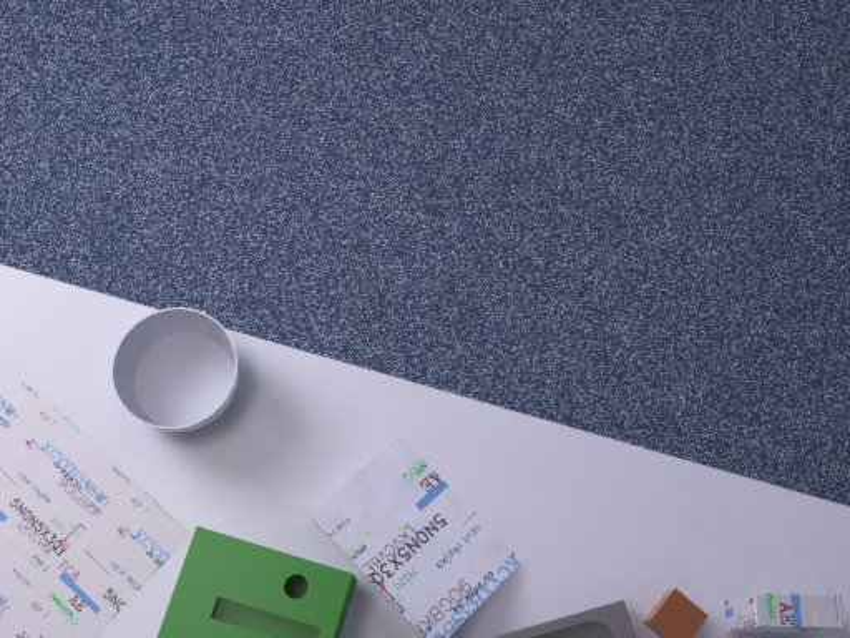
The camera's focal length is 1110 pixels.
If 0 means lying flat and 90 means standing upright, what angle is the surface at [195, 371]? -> 0°
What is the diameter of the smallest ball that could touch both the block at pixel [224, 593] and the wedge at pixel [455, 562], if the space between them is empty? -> 0.5 centimetres
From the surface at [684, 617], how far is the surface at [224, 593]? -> 26.0 centimetres
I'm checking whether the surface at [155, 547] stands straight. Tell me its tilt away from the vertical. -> 90°
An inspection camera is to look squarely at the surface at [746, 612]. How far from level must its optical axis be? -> 0°
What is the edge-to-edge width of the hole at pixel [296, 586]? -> 1.4 centimetres
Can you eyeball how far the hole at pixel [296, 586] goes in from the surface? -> 2.3 centimetres
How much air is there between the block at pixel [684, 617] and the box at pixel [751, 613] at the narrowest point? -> 1.6 centimetres
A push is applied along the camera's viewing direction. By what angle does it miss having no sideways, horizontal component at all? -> 18°
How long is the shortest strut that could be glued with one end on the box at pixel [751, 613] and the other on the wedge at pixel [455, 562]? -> 12.1 centimetres
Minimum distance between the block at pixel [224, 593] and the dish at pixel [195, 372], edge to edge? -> 6.0 centimetres
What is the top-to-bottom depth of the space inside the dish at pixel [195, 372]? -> 3.0 centimetres
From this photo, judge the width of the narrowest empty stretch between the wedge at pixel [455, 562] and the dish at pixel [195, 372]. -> 8.2 centimetres
